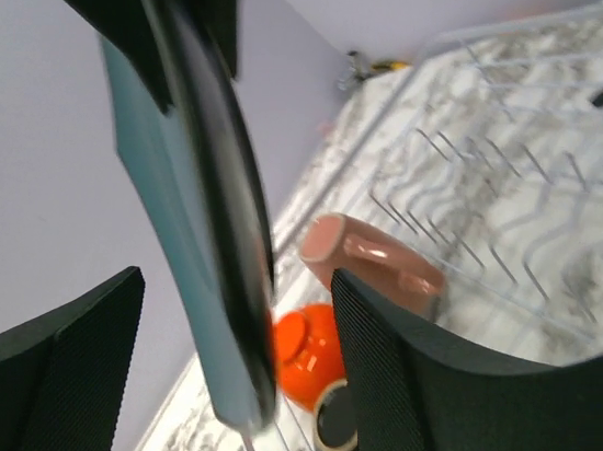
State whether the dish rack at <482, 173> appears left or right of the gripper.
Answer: I'm going with right.
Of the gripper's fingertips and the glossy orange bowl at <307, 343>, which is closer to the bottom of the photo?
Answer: The glossy orange bowl at <307, 343> is nearer the bottom of the photo than the gripper's fingertips.
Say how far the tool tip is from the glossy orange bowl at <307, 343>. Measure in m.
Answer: 0.26 meters, roughly.
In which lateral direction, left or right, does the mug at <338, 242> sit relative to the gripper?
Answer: Right, judging by the image.
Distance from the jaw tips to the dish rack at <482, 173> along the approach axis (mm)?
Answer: Roughly 245 millimeters ahead of the tips.
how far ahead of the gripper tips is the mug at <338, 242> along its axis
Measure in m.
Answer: I'd say 0.13 meters.
